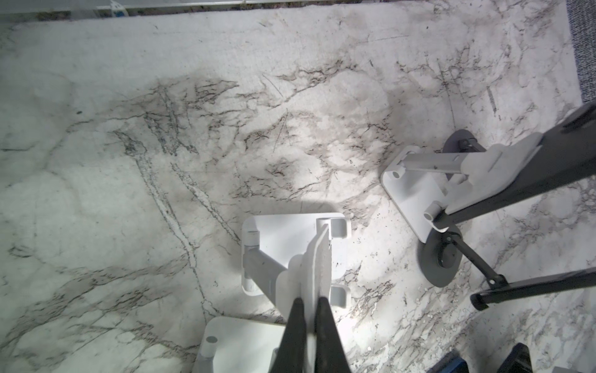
How far into the scene is the spot at (256,158), counting from the camera?
Answer:
~20.7 cm
How far is the spot at (312,343) located from the spot at (211,277)?
Answer:
~14.8 cm
Please tell me the depth of the spot at (217,103) as seen from the camera.
Answer:
~19.5 cm
Give the depth of the spot at (407,139) relative to the camera.
Answer:
~27.2 cm
Please give distance of the spot at (126,85) from the spot at (328,58).
Answer:
~19.4 cm
please estimate depth for the spot at (312,343)
Answer:
~7.6 cm
